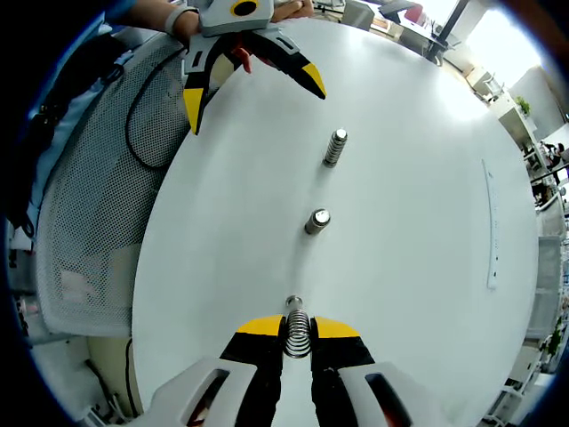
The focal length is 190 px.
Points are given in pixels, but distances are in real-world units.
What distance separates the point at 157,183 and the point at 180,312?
0.188 m

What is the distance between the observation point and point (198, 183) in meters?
0.209

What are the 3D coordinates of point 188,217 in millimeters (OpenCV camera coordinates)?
(-126, -11, 201)

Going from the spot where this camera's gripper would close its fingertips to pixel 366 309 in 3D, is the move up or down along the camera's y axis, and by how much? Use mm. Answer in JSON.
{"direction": "down", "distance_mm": 33}

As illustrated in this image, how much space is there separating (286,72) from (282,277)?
0.241 metres

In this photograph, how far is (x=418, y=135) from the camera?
0.795ft

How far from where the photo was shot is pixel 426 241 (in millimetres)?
210

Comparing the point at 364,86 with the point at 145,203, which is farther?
the point at 364,86

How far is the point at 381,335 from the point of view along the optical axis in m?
0.186

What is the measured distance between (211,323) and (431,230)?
12.11 inches

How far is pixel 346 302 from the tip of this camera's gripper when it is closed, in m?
0.090

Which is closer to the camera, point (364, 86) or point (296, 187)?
point (296, 187)

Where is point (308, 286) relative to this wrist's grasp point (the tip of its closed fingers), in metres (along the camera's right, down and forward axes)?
(0.013, 0.001, 0.069)

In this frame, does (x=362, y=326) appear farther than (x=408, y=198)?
No

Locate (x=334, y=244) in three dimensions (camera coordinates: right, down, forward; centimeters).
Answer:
(4.6, 1.9, 20.4)

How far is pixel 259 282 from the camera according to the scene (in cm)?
19.3

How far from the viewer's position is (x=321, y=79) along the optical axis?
0.170 m

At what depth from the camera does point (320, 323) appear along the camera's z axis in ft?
0.310

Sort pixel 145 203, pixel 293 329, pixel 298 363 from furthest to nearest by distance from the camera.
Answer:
pixel 145 203
pixel 298 363
pixel 293 329

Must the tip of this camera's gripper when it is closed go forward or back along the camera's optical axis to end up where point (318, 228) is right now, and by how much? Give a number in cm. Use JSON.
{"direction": "forward", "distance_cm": 4.7}

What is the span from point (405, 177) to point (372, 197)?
2.74 inches

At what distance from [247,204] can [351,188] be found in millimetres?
124

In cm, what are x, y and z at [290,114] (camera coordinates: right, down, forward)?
(-0.4, -15.9, 23.3)

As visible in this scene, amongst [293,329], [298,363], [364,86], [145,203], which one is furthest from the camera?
[364,86]

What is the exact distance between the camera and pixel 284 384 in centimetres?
17.1

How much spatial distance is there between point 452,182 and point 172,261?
43.7cm

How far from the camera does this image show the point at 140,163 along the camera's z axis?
0.633 ft
